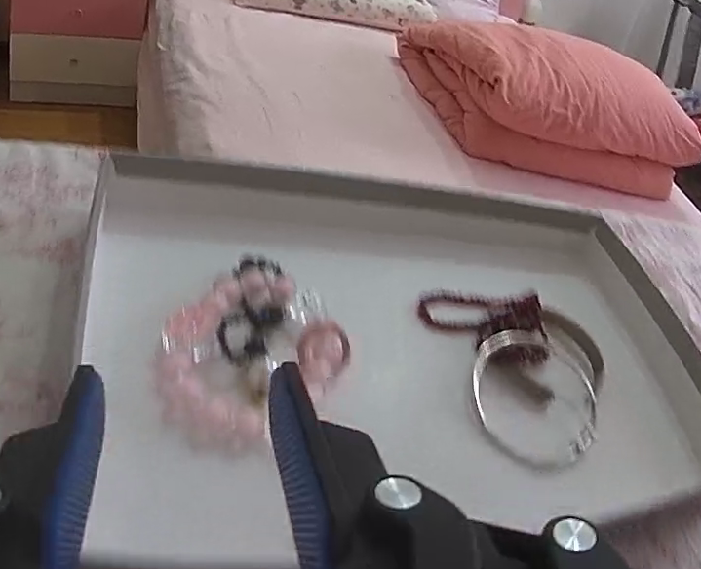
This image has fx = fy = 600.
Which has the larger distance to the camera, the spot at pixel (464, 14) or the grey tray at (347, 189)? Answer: the spot at pixel (464, 14)
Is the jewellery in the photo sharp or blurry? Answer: Somewhat blurry
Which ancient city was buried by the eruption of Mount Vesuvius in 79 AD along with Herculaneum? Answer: Pompeii
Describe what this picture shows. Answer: A two-fingered gripper is held over a shallow white tray with a grey rim that holds beaded jewellery and a silver-coloured bangle, with a pink bed and folded bedding behind it.
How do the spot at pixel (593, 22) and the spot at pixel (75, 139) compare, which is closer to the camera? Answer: the spot at pixel (75, 139)
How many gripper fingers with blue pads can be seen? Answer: Two
